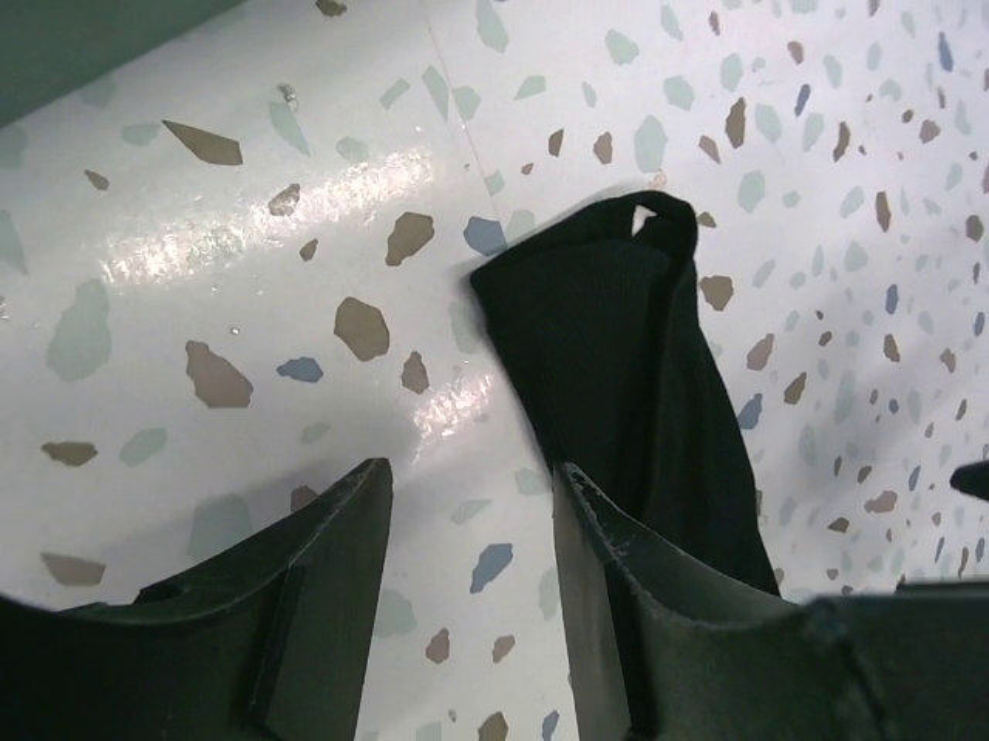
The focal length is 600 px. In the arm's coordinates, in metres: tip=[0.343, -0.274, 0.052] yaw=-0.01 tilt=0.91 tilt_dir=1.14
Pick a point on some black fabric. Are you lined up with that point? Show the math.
Black fabric: at (589, 304)
Going straight down, the gripper lands at: (414, 451)
Error right in the image ~ 0.060 m
Error up in the image ~ 0.047 m
Image right, in the arm's axes = (cos(yaw), sin(yaw)) = (cos(-0.01), sin(-0.01)) = (1.000, -0.010)
Image up, in the arm's axes = (-sin(yaw), cos(yaw)) = (0.010, 1.000)
Move = error right * image right + error up * image up = 0.060 * (1.000, -0.010) + 0.047 * (0.010, 1.000) = (0.060, 0.046) m
Goal = tip + move = (0.343, -0.274) + (0.060, 0.046) = (0.403, -0.228) m
Length of the move = sqrt(0.060**2 + 0.046**2) = 0.076 m
Lined up (within 0.02 m)? 0.076 >= 0.02, so no
